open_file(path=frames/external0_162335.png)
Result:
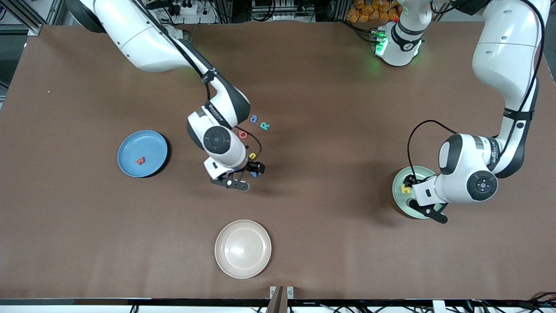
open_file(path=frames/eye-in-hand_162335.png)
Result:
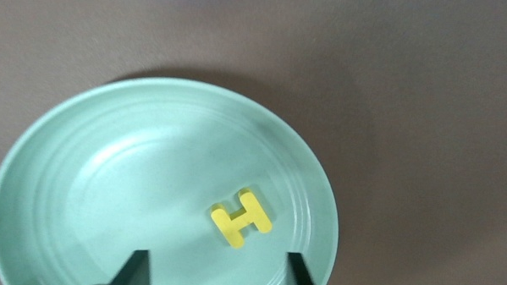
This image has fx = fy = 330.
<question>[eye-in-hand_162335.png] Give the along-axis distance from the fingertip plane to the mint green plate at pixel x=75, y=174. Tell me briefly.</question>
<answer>37 millimeters.</answer>
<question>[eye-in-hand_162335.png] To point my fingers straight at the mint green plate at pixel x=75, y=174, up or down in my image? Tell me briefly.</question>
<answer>In the picture, up.</answer>
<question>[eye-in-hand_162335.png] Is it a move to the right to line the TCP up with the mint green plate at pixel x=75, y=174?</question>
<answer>Nope.</answer>
